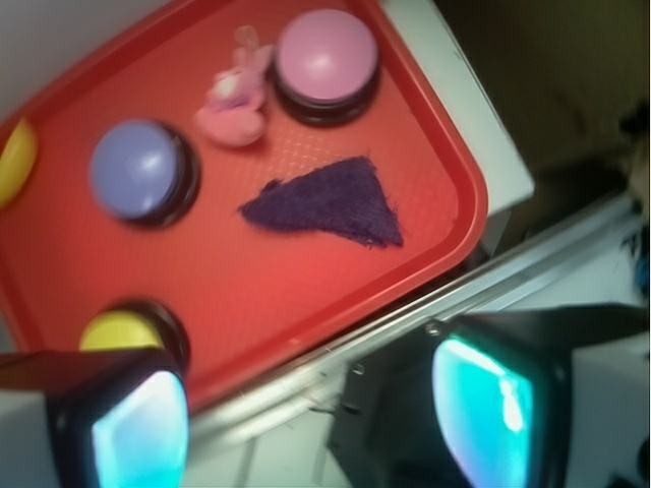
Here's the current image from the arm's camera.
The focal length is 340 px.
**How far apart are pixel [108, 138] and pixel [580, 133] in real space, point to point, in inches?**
15.1 inches

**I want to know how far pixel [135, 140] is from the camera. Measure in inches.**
9.6 inches

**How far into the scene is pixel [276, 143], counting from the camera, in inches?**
10.8 inches

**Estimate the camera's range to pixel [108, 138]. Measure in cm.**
24.8 centimeters

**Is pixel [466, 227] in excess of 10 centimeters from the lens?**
yes

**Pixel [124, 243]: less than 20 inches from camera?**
yes

